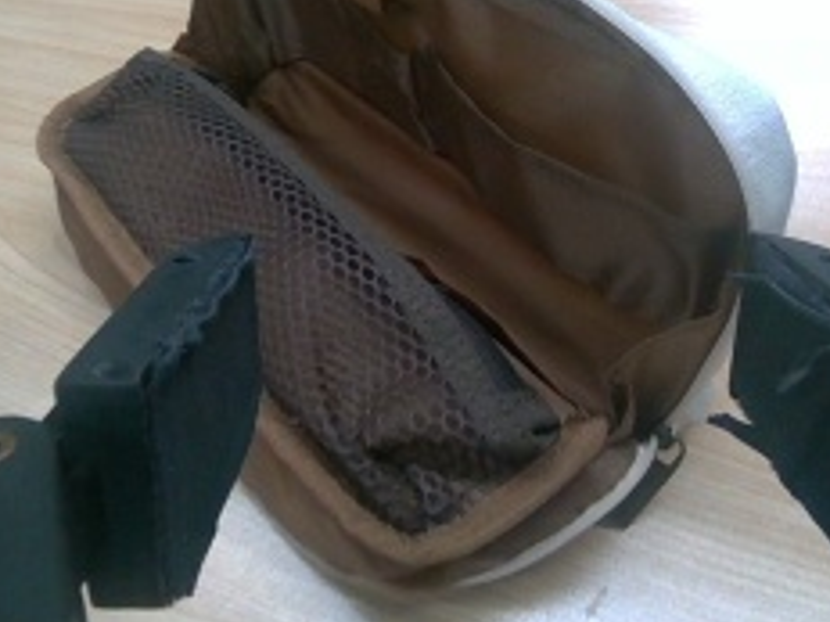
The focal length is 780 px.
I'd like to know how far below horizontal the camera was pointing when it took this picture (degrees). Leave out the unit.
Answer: 54
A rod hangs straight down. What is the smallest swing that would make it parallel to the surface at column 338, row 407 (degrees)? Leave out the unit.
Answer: 76
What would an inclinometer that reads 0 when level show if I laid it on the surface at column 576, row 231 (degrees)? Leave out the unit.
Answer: 90
